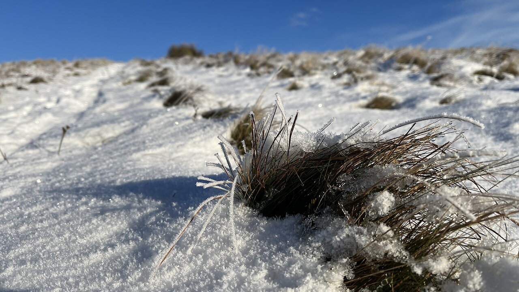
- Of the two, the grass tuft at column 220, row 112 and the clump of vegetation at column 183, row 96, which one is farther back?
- the clump of vegetation
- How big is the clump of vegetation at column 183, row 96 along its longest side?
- 33.8 cm
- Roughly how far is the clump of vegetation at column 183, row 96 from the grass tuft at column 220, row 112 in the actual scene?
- 65.3 cm
